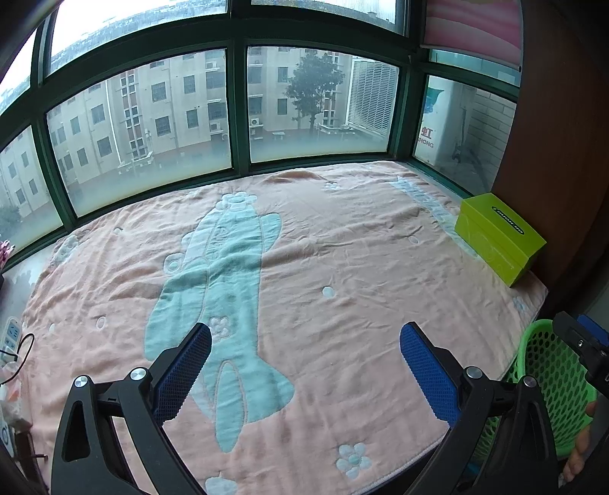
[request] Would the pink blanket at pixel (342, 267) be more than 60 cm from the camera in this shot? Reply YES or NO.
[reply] NO
